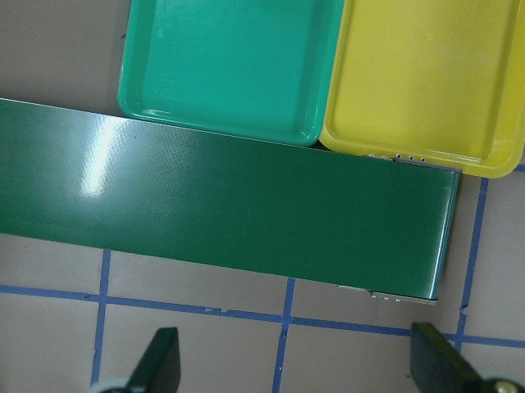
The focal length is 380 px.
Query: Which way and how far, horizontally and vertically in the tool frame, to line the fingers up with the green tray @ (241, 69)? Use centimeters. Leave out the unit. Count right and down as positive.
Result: (-4.2, -18.2)
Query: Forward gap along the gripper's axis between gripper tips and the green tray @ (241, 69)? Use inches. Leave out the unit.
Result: 13.6
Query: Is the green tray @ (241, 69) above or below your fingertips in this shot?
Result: above
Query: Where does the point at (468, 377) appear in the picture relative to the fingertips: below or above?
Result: below
